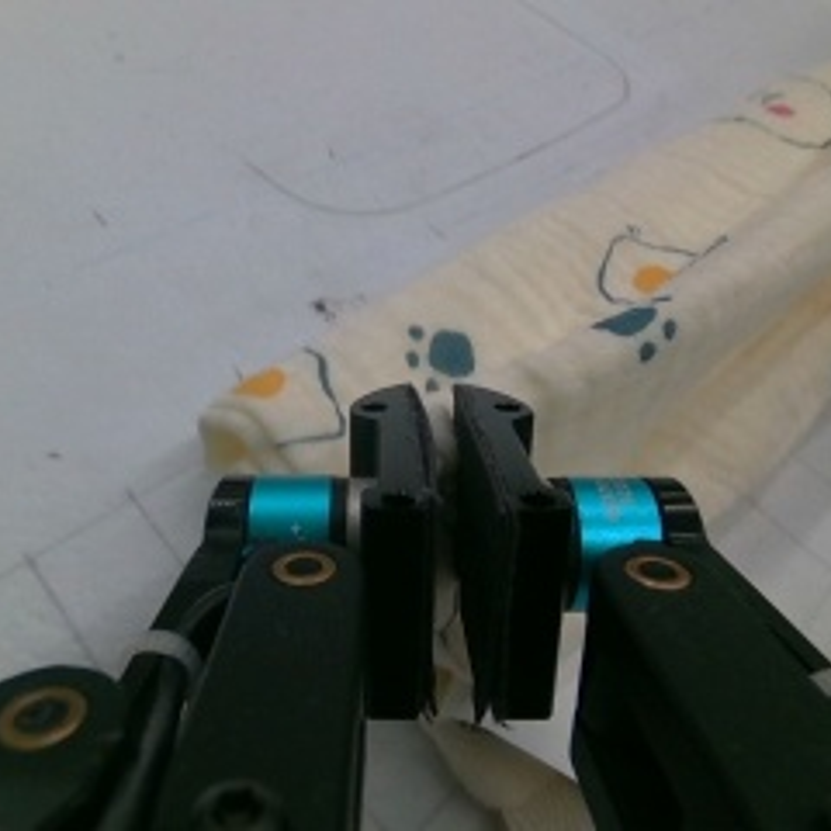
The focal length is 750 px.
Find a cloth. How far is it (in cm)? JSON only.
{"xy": [697, 296], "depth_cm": 14.9}
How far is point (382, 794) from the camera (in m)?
0.113
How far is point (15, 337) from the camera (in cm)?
15.3
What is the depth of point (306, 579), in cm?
6.9
